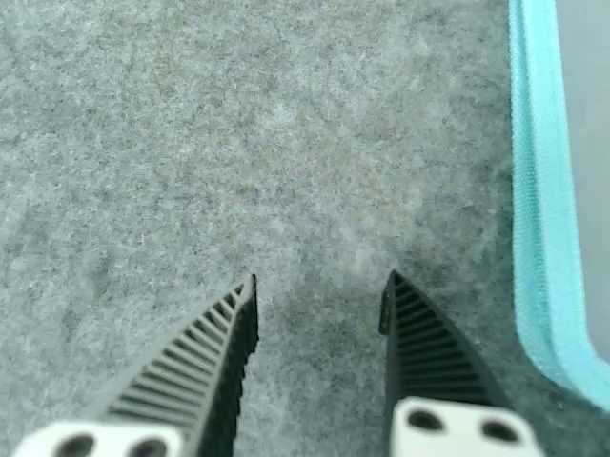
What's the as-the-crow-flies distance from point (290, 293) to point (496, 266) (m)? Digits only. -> 0.071
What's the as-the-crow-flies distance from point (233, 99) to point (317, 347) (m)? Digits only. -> 0.100
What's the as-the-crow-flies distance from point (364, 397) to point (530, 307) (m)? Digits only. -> 0.058
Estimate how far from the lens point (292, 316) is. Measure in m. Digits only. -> 0.148
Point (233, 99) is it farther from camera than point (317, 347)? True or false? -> true
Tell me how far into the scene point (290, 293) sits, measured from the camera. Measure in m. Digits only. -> 0.150
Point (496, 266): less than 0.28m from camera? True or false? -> true
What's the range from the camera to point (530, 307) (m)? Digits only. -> 0.126
